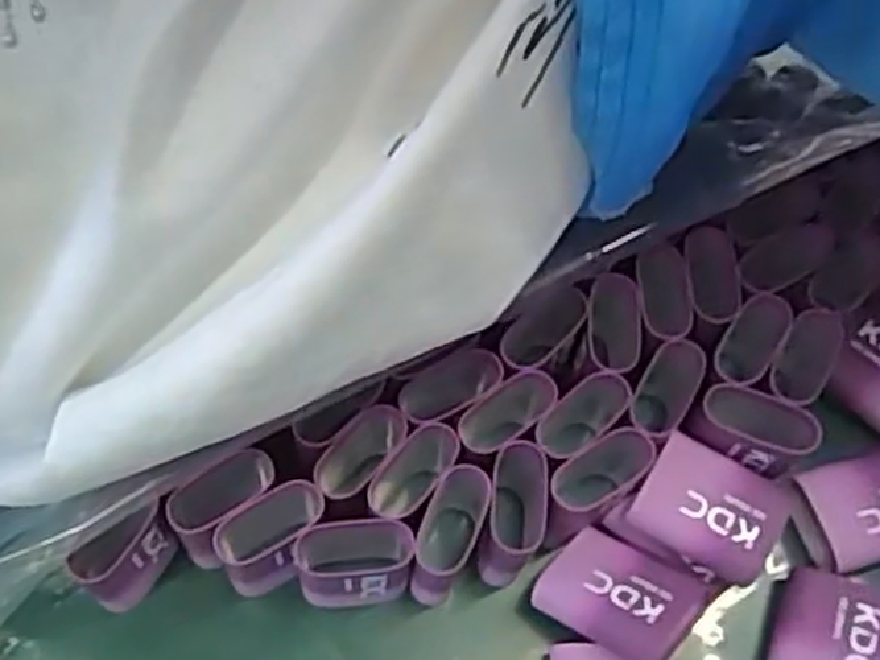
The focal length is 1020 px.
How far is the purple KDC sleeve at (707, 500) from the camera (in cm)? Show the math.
Edges: (647, 476), (775, 546)
Actual size ≈ 4.5 cm
Size in the image = √((775 − 647)² + (546 − 476)²) = 146 px
Depth = focal length × actual size ÷ size in the image = 1020 × 4.5 ÷ 146 = 31.4 cm
